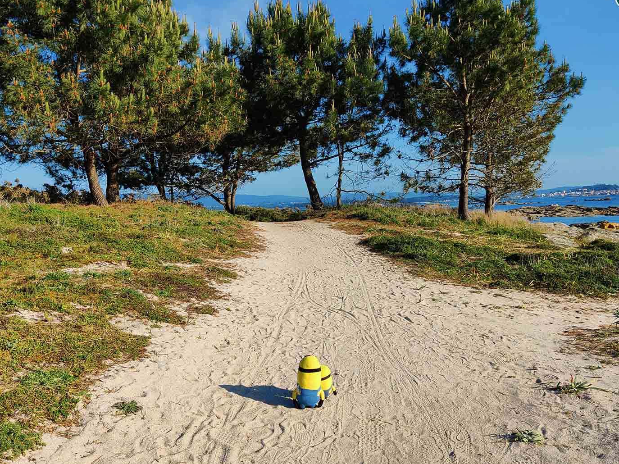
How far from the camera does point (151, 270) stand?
848 centimetres

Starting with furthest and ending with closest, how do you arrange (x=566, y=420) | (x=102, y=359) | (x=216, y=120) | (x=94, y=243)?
(x=216, y=120) > (x=94, y=243) > (x=102, y=359) > (x=566, y=420)

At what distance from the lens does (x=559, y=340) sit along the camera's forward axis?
6155 millimetres

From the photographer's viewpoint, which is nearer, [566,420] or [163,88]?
[566,420]

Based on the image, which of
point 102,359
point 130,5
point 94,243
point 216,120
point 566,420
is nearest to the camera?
point 566,420

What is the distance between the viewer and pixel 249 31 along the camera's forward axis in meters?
21.6

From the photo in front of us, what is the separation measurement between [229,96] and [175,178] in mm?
7348

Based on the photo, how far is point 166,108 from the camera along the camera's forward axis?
14.6 m

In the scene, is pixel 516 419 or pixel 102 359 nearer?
pixel 516 419

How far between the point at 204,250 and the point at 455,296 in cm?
680

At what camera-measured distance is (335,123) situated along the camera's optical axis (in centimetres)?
2026

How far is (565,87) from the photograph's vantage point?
19829mm

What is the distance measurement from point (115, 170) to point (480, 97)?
16.5 meters

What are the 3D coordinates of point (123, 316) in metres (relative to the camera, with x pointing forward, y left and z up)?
(6.12, 2.90, -1.31)

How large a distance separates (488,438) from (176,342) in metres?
4.13

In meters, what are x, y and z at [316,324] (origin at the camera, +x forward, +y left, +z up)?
(6.97, -0.12, -1.62)

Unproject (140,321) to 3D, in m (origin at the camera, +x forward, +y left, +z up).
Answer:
(6.10, 2.62, -1.40)

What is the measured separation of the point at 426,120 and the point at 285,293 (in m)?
14.0

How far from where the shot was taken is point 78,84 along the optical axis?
12.0 m

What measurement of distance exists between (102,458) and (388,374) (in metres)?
3.34

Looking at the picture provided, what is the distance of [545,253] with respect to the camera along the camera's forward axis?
1189 centimetres

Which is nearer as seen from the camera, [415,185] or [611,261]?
[611,261]

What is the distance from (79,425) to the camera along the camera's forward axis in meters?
3.65
